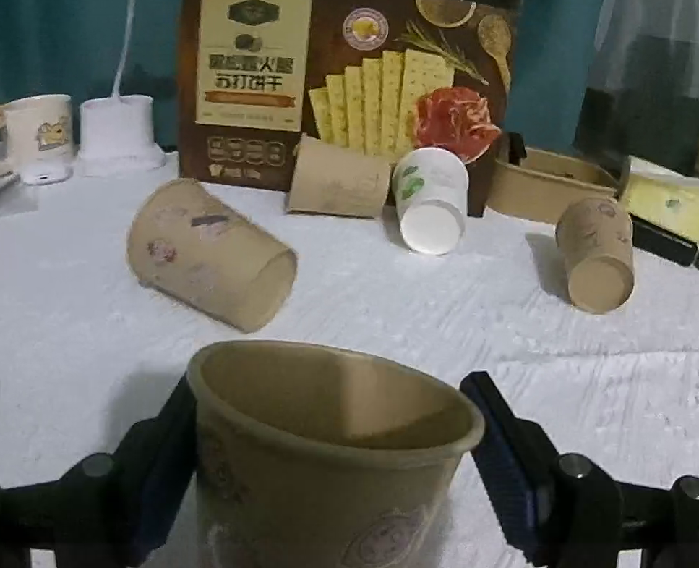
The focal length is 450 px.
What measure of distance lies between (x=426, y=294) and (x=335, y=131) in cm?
19.5

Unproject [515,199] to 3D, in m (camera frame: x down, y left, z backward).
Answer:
(-0.090, -0.180, -0.451)

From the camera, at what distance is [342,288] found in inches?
12.08

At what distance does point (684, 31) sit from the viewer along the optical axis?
0.859m

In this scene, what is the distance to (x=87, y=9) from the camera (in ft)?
1.427

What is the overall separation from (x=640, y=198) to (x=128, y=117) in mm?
587

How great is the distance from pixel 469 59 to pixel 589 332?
0.262 meters

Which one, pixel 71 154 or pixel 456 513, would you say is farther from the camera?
pixel 71 154

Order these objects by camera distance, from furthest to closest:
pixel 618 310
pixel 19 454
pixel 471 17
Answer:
pixel 471 17
pixel 618 310
pixel 19 454

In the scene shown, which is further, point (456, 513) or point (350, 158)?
point (350, 158)

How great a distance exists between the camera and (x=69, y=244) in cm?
30.5

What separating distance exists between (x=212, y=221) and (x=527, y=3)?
43.5 centimetres

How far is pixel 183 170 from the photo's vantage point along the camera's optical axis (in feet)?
1.450

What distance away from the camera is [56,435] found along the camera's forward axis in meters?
0.166

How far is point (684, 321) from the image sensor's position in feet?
1.007

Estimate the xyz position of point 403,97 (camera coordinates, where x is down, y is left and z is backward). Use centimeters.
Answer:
(-17.4, -5.2, -38.9)

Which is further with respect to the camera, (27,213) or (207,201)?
(27,213)

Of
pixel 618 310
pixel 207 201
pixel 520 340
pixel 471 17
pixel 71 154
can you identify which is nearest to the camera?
pixel 207 201

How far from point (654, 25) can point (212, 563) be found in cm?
146.3

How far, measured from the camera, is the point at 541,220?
1.497 ft

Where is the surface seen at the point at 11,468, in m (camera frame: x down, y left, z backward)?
(0.086, 0.149, -0.143)

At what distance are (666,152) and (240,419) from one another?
1.402 metres

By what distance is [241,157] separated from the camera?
43.0 centimetres
